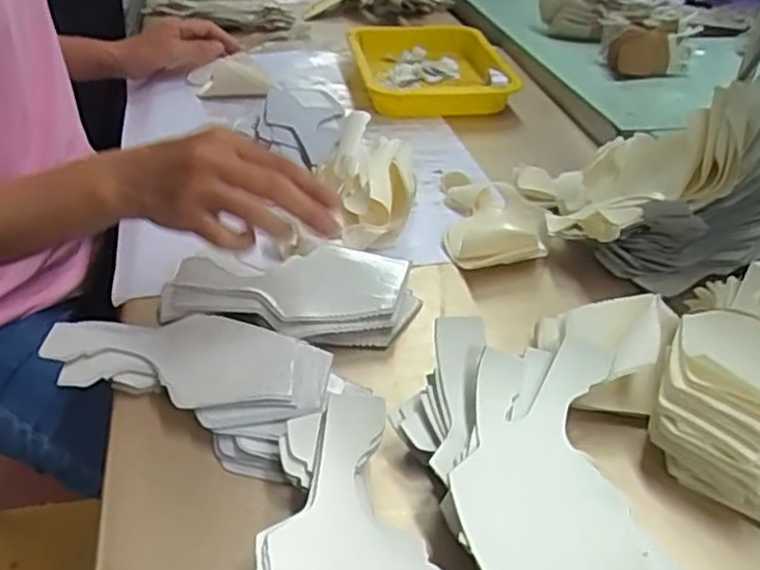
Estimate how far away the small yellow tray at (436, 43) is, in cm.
96.6
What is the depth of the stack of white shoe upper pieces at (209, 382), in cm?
51.5
